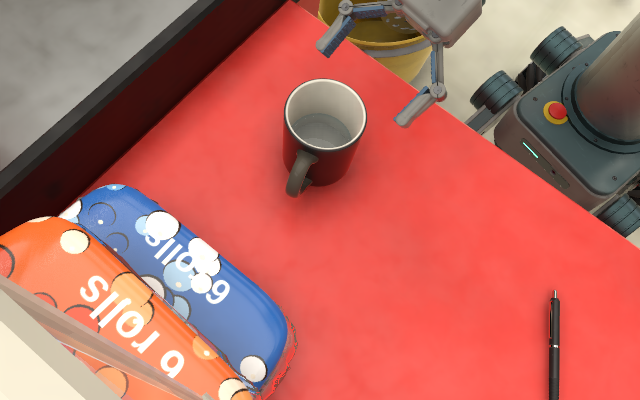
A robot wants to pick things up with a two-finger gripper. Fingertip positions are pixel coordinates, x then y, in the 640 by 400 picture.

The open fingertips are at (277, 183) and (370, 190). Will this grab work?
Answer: No

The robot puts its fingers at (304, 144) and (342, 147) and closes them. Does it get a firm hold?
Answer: No

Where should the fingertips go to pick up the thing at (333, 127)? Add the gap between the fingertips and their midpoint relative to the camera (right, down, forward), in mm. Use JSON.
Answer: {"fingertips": [[277, 141], [367, 142]], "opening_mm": 90, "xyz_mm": [3, -58, 574]}

